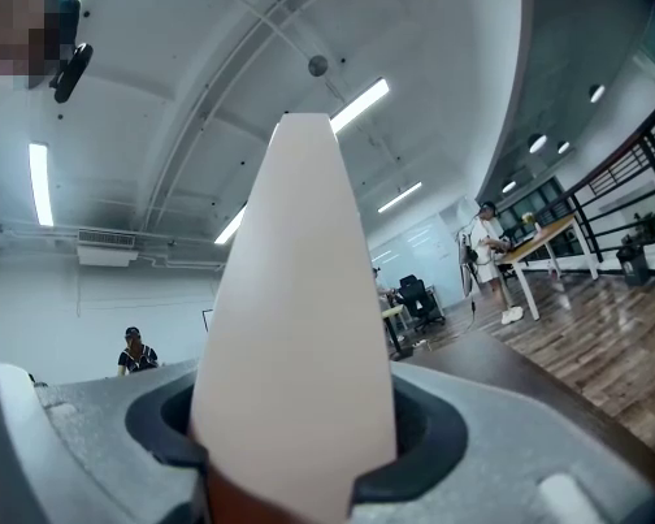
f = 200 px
Q1. Tell me: the surface at (384,185) or the surface at (255,108), which is nearer the camera?
A1. the surface at (255,108)

Q2. How far is the surface at (459,293) to the surface at (209,222)?
A2. 671cm

Q3. the depth at the surface at (402,321)?
A3. 504cm

Q4. So how far away from us is the surface at (209,222) in this picture?
A4. 398cm

Q5. Between the surface at (191,286) and the surface at (255,108), what's the distance?
A5. 366cm

Q6. Depth reading at the surface at (191,286)?
A6. 364cm

